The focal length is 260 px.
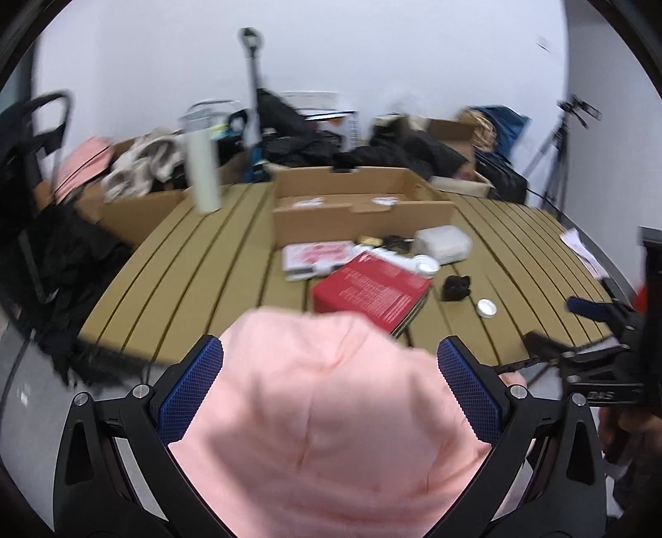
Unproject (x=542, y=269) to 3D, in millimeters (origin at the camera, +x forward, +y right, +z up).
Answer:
(391, 442, -12)

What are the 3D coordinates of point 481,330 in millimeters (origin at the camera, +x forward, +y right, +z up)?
(283, 200, -87)

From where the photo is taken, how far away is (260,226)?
1.518ft

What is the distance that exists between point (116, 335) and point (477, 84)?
5.004 ft

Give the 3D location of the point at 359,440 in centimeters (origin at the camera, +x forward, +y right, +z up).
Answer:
(13.3, 1.9, -11.3)

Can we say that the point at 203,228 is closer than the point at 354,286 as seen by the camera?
No

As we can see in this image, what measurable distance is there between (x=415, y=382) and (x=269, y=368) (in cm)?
10.6

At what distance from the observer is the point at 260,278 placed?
35.1 cm

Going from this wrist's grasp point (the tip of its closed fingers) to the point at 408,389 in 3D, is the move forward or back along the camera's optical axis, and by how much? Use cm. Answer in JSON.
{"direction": "forward", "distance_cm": 2.2}

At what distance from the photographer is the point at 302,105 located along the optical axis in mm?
985

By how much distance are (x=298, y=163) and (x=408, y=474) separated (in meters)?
0.797

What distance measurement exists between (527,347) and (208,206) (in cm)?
63.1

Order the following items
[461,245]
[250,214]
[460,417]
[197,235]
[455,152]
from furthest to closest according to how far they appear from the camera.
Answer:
[455,152] → [250,214] → [197,235] → [461,245] → [460,417]

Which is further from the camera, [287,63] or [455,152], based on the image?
[287,63]

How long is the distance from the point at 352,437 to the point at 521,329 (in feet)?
0.973

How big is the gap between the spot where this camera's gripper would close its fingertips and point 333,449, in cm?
8.5

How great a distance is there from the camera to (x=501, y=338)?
0.889ft

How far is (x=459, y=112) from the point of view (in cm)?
94.8

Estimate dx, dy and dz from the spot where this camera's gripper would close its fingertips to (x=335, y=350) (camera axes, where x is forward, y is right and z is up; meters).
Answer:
(0.049, 0.005, -0.029)

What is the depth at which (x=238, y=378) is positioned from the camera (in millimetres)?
186

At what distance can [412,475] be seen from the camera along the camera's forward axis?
11.6 cm

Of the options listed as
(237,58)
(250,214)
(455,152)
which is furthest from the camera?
(237,58)

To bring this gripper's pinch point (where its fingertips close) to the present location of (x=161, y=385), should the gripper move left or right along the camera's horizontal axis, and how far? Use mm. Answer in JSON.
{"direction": "left", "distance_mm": 56}

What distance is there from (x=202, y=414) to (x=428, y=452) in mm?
172

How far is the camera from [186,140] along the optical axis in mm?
405

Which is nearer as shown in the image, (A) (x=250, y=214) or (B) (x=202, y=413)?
(B) (x=202, y=413)

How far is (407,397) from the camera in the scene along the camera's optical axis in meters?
0.148
